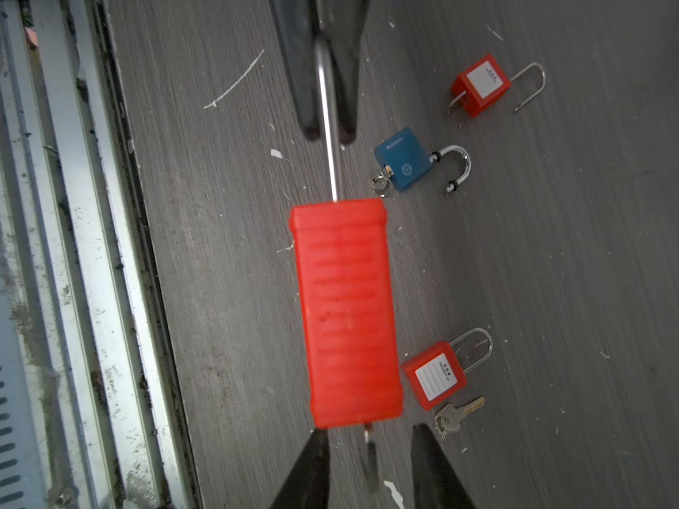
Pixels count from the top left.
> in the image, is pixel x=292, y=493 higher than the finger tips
No
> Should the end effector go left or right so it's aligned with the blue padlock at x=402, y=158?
Right
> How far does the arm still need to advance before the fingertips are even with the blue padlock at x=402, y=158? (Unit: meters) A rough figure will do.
0.23 m
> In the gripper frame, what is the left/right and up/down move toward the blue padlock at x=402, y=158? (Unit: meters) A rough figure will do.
Right by 0.03 m and up by 0.05 m
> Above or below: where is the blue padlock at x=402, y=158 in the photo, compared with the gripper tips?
Above
